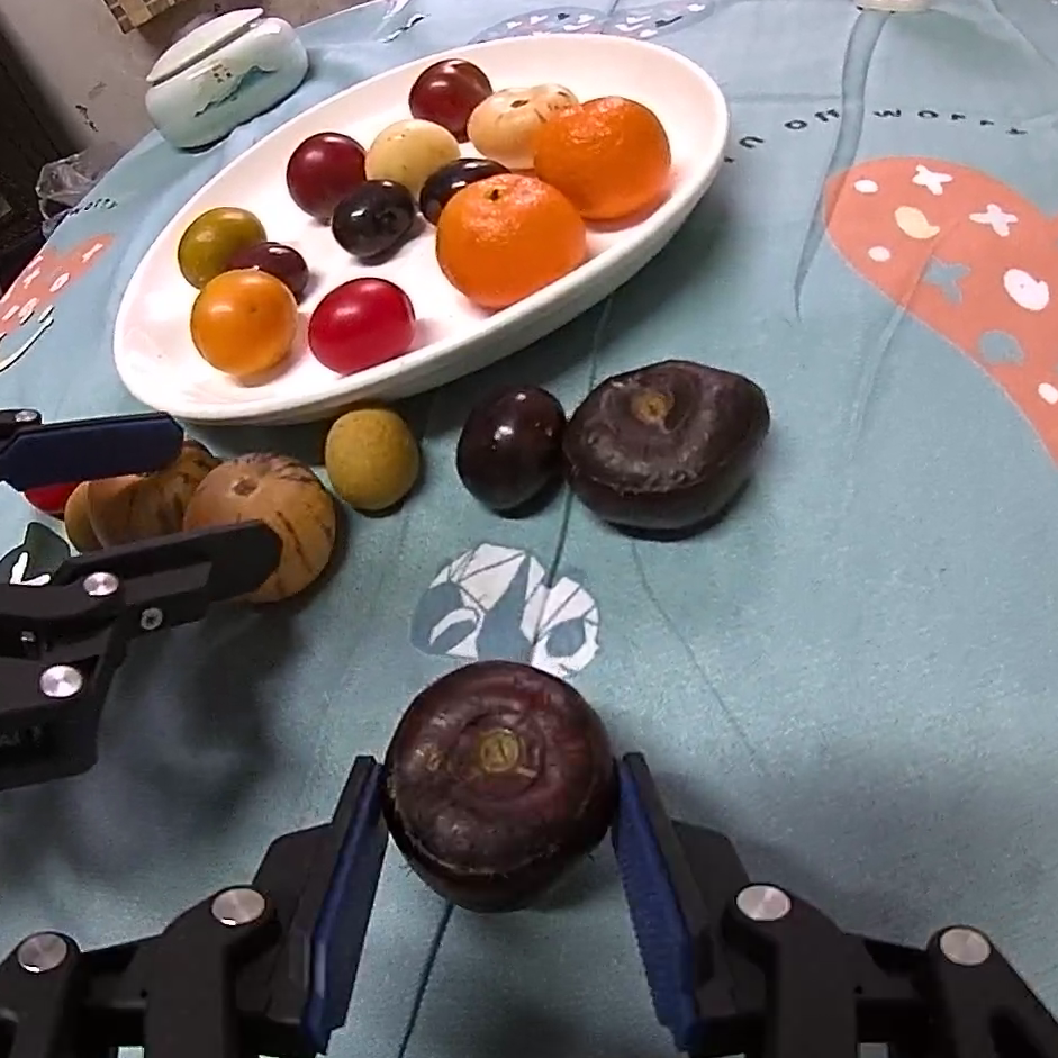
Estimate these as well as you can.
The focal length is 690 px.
If the photo were read like a map with north at the top, which of the speckled yellow fruit @ 372,451 or the dark purple fruit @ 503,786 would be further south? Answer: the dark purple fruit
Which side border of the image, left or right, has more space between it and the white plate @ 160,364? Answer: right
If you set aside whichever of the red fruit @ 365,318 and the dark purple fruit @ 503,786 is farther from the camera, is the red fruit @ 365,318 what remains? Answer: no
Would a small pan to the right move the white plate @ 160,364 closer to the edge of the picture? Answer: yes
